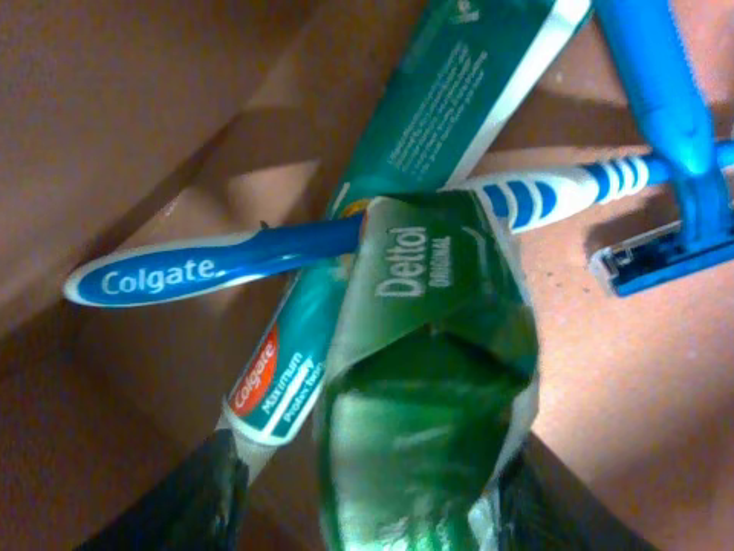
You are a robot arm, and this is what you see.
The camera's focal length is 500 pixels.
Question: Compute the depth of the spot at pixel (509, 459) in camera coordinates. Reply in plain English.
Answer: I'd estimate 65 mm.

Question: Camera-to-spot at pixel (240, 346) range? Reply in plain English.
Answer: I'd say 137 mm.

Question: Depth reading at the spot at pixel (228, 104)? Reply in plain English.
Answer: Roughly 114 mm.

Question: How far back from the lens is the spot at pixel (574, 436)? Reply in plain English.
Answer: Looks like 134 mm.

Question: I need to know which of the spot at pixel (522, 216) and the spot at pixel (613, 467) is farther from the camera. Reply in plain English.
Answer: Probably the spot at pixel (613, 467).

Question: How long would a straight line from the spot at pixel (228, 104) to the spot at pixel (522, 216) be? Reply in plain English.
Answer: It comes to 70 mm.

